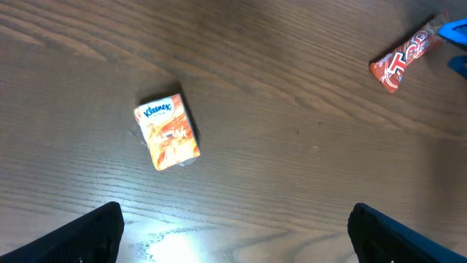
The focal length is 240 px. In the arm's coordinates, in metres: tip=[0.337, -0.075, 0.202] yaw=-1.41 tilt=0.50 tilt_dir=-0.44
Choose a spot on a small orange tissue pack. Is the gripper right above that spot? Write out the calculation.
Small orange tissue pack: at (161, 115)
Where the gripper would land: (187, 155)
Gap right in the image ≈ -0.027 m
Gap up in the image ≈ 0.043 m
Image right, in the arm's axes = (cos(yaw), sin(yaw)) = (cos(-1.41), sin(-1.41)) = (0.160, -0.987)
Image up, in the arm's axes = (-sin(yaw), cos(yaw)) = (0.987, 0.160)
Move = gap right * image right + gap up * image up = -0.027 * (0.160, -0.987) + 0.043 * (0.987, 0.160) = (0.038, 0.034) m
Target = tip + move = (0.337, -0.075) + (0.038, 0.034) = (0.375, -0.041) m
Length of the move = sqrt(0.038^2 + 0.034^2) = 0.051 m
Lined up (within 0.02 m)? 0.051 >= 0.02, so no
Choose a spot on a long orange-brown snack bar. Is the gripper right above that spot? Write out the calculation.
Long orange-brown snack bar: at (387, 69)
Where the gripper would land: (187, 155)
Gap right in the image ≈ 0.293 m
Gap up in the image ≈ 0.117 m
Image right, in the arm's axes = (cos(yaw), sin(yaw)) = (cos(-1.41), sin(-1.41)) = (0.160, -0.987)
Image up, in the arm's axes = (-sin(yaw), cos(yaw)) = (0.987, 0.160)
Move = gap right * image right + gap up * image up = 0.293 * (0.160, -0.987) + 0.117 * (0.987, 0.160) = (0.162, -0.270) m
Target = tip + move = (0.337, -0.075) + (0.162, -0.270) = (0.499, -0.345) m
Length of the move = sqrt(0.162^2 + (-0.270)^2) = 0.315 m
Lined up (within 0.02 m)? 0.315 >= 0.02, so no
